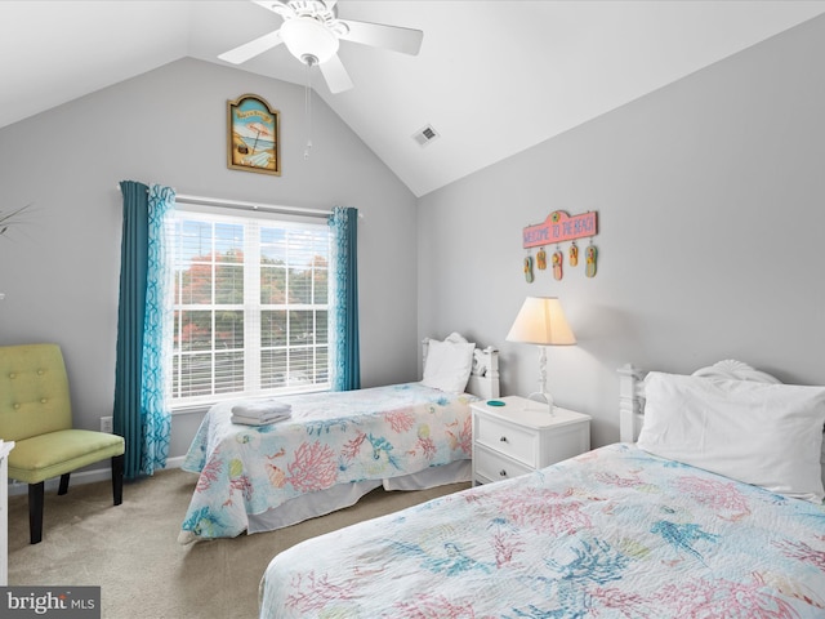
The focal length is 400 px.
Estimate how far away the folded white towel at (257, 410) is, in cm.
251.6
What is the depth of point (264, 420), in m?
2.461
